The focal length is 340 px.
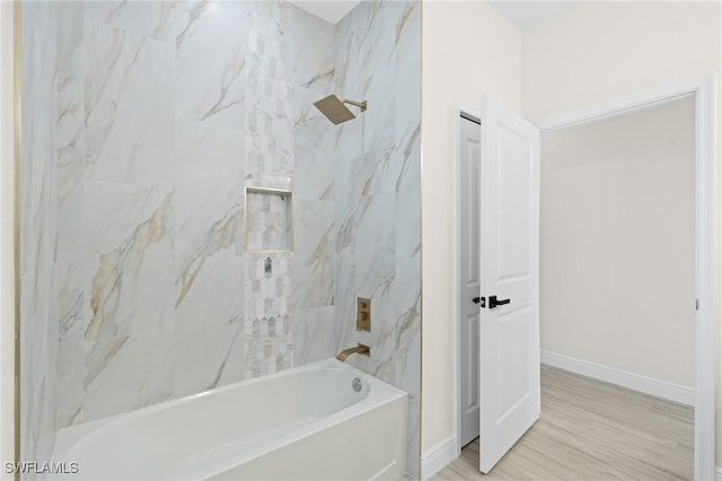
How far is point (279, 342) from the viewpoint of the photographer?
2.21m

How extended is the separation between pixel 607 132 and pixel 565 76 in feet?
3.83

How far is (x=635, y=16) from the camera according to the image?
2.03 meters

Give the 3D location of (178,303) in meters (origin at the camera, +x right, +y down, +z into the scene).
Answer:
(-0.98, 0.34, 1.84)

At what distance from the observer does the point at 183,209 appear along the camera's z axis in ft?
6.06

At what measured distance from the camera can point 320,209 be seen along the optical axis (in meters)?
2.42

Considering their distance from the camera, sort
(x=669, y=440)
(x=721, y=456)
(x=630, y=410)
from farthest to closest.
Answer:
(x=630, y=410) > (x=669, y=440) > (x=721, y=456)

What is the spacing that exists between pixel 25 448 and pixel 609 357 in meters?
3.83

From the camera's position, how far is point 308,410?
7.16 feet

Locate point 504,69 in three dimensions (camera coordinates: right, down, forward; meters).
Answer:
(1.02, -1.22, 2.44)

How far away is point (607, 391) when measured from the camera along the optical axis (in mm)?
2891

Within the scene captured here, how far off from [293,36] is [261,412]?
2.40m

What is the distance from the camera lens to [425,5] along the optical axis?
73.5 inches

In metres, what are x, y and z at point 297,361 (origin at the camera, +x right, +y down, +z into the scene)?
(-0.43, 0.81, 2.30)

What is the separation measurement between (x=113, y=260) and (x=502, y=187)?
2079mm

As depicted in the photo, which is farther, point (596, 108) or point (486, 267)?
point (596, 108)

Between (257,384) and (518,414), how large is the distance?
1.62 metres

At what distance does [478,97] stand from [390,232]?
3.49ft

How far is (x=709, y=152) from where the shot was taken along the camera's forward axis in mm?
1695

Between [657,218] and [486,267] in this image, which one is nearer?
[486,267]

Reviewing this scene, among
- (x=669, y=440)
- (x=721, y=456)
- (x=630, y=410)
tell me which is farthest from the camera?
(x=630, y=410)

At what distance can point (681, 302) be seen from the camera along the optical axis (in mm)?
2736

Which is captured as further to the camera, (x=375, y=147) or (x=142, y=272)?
(x=375, y=147)
